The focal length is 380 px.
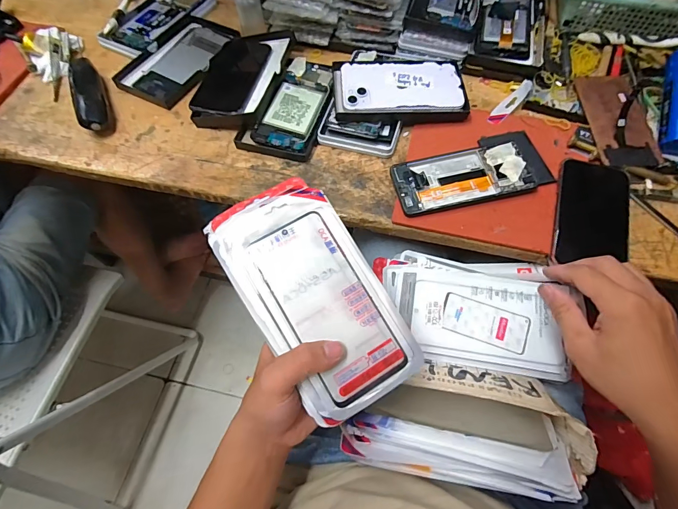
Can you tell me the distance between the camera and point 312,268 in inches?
12.76

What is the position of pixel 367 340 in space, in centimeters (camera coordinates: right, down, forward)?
(2.5, 7.2, 31.4)

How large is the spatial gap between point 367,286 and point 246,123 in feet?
0.958

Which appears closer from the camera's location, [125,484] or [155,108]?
[155,108]

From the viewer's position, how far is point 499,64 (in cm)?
50.0

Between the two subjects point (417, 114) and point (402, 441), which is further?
point (417, 114)

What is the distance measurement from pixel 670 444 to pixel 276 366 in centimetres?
28.9

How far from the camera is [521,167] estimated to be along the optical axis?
0.433m

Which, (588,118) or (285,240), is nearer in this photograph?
(285,240)

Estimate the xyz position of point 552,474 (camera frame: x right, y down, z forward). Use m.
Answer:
(0.178, 0.182, 0.309)

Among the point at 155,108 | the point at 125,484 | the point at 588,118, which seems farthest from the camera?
the point at 125,484

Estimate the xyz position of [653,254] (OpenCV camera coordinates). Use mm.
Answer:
(339, 0, 395)

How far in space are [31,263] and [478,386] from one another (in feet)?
2.223

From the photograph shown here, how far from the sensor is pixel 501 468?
0.318m

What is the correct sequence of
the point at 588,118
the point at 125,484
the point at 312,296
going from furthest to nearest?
the point at 125,484
the point at 588,118
the point at 312,296

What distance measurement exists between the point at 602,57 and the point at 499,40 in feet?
0.496

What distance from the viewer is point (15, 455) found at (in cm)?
58.5

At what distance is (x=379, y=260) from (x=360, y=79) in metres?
0.237

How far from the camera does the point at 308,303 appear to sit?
31.8 centimetres

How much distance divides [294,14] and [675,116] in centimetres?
49.7

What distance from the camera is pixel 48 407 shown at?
0.642 metres

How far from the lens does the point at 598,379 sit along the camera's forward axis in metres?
0.292

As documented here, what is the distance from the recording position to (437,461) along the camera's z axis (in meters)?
0.327
